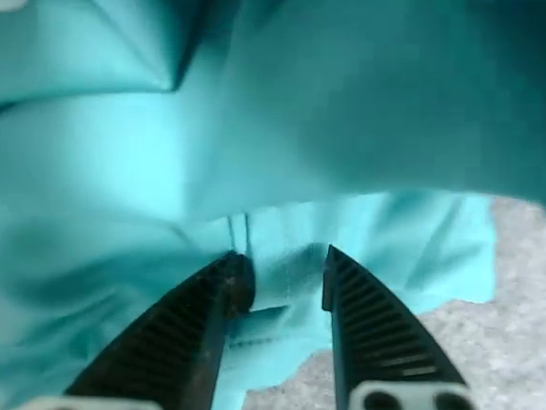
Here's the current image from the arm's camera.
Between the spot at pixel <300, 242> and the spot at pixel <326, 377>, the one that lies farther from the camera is the spot at pixel <326, 377>.
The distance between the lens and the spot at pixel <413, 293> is 14 cm.
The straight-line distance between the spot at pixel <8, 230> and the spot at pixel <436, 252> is 12 cm.
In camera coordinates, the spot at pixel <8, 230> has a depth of 12 cm.
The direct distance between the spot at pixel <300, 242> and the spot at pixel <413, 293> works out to 4 cm.
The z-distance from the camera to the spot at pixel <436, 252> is 13 cm.
